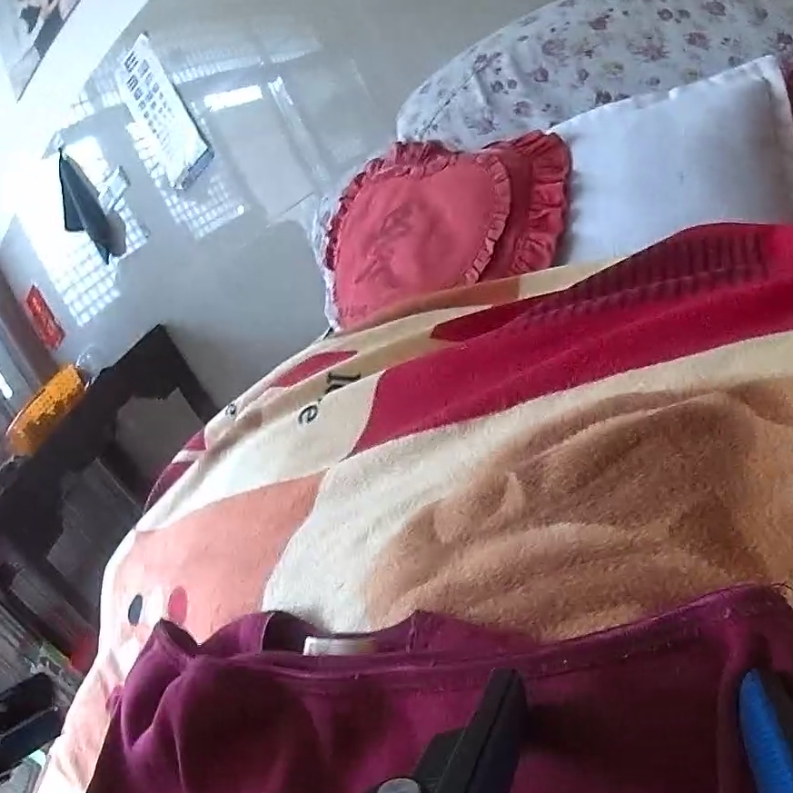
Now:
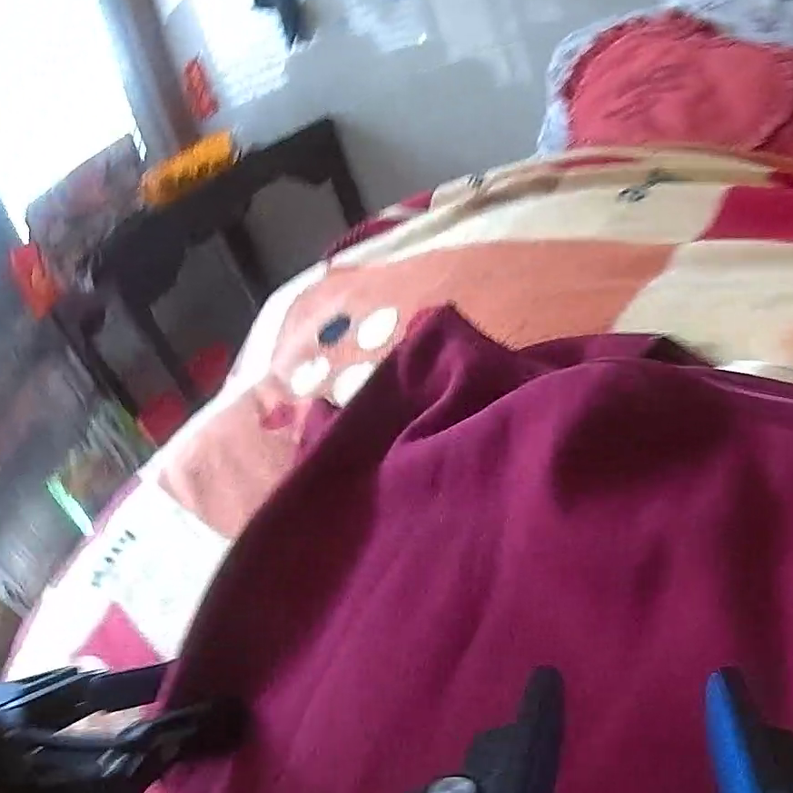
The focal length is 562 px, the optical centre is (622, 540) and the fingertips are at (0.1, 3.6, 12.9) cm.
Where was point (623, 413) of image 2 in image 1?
[204, 718]
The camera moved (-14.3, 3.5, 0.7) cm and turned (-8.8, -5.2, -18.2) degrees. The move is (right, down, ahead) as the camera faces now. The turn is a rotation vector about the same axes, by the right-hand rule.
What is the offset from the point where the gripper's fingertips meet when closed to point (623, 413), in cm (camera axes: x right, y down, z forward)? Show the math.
Match in image 1: (204, 718)
Lens distortion: too large to triangulate
Estimated depth ≈ 17.5 cm
Right of the camera = (x − centre x) × depth ÷ focal length = (623 − 622) × 17.5 ÷ 562 = 0.0 cm
Down from the camera = (y − centre y) × depth ÷ focal length = (413 − 540) × 17.5 ÷ 562 = -4.0 cm
Offset = (right, down, depth) − fingertips = (0.0, -4.0, 17.5) − (0.1, 3.6, 12.9) = (-0.1, -7.6, 4.6) cm
Is that point where the fingertips would close? no
